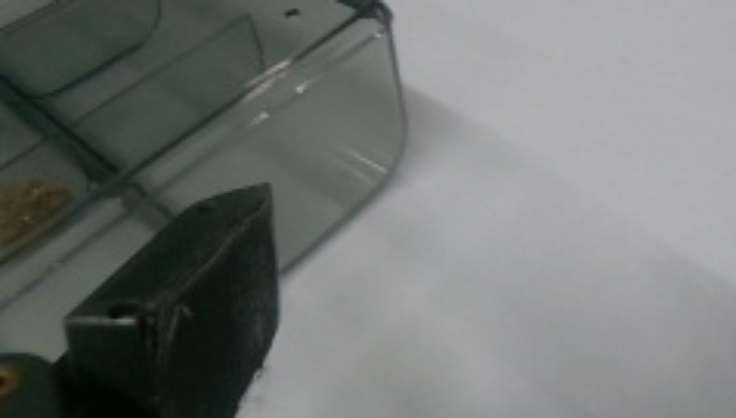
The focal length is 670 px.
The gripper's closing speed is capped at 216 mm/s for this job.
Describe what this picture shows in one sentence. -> A dark gripper finger is in front of a clear, divided container that rests on a plain whitish surface, with some brownish material inside at the left.
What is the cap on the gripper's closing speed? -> The closing speed is capped at 216 mm/s.
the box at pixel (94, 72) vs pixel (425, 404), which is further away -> The box at pixel (94, 72) is the more distant one.
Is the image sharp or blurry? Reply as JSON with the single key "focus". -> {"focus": "blurry"}
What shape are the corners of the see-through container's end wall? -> Rounded at the bottom
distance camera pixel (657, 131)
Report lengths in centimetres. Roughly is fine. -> 18 centimetres, roughly.
